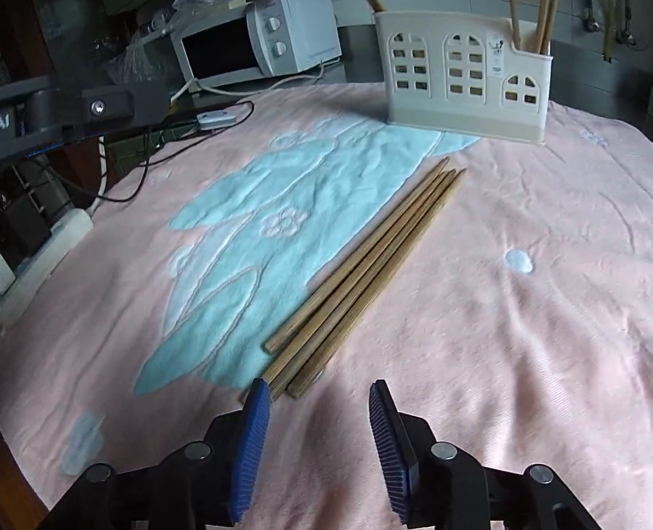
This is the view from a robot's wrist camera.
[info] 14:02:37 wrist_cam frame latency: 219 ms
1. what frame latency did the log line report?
219 ms
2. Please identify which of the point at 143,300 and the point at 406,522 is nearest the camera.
The point at 406,522.
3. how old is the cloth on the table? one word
unknown
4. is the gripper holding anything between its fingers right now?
no, it's empty
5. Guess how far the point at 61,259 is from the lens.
~30.1 cm.
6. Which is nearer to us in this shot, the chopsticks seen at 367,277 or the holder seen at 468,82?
The chopsticks.
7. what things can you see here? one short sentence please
there are some wooden sticks on a pink and teal cloth, a white plastic basket, a white appliance with knobs, some cables and two black gripper fingers.
